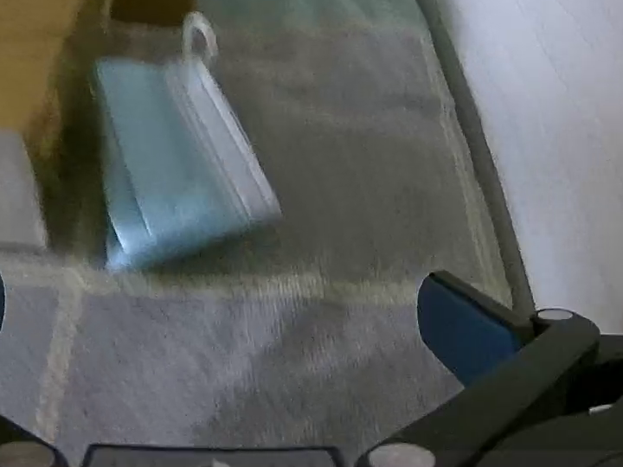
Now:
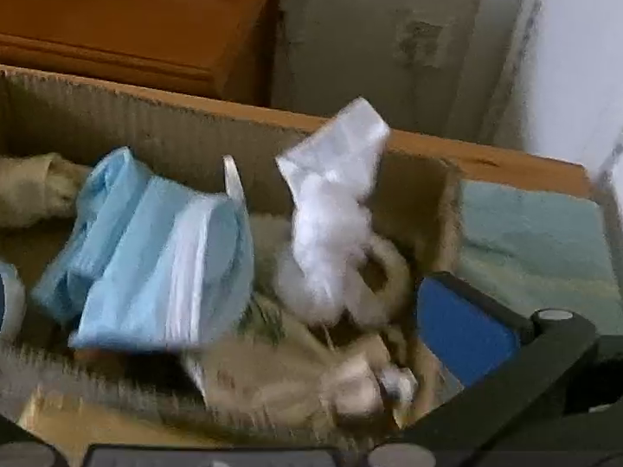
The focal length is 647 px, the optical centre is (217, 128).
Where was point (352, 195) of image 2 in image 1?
out of view
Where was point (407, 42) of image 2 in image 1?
out of view
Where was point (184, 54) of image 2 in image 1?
out of view
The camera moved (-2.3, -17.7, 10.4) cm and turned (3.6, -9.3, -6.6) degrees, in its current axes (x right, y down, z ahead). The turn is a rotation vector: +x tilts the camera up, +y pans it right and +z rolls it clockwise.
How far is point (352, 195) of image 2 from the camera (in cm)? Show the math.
In image 1: out of view, so can't triangulate
Depth ~ 25.5 cm
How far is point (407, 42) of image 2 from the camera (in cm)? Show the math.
In image 1: out of view, so can't triangulate
Depth ~ 93.1 cm
